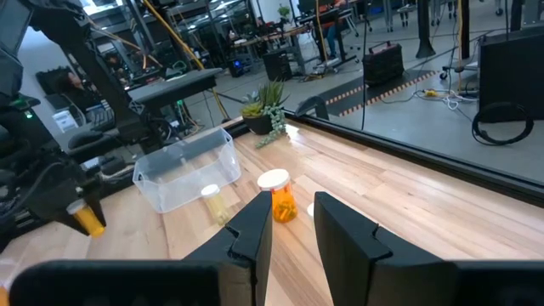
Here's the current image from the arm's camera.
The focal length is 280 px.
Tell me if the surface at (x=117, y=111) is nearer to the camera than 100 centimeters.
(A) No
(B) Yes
B
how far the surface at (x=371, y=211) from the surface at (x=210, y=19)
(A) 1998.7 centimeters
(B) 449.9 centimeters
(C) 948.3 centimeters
B
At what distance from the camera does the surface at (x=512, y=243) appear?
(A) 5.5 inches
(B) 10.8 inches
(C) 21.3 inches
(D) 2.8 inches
B
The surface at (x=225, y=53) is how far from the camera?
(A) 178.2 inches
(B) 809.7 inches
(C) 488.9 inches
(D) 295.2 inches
A
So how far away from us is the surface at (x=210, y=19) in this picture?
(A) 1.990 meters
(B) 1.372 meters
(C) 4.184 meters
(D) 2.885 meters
C
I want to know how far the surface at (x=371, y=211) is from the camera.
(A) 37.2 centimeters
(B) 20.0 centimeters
A
